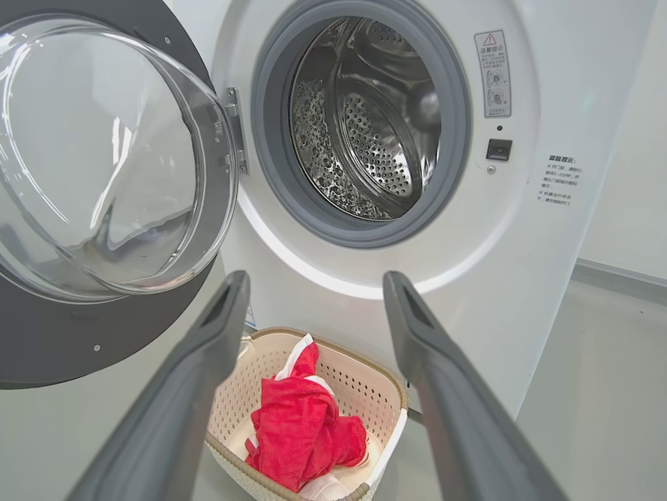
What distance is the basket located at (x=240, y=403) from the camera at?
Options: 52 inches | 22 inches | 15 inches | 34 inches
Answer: 22 inches
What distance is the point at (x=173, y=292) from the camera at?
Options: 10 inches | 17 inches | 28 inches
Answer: 17 inches
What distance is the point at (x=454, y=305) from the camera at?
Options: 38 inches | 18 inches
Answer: 18 inches
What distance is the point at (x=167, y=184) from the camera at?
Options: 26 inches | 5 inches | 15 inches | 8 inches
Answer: 15 inches
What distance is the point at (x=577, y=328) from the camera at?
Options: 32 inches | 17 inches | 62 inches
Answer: 32 inches
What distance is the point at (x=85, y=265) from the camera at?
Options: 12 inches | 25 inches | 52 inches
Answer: 12 inches
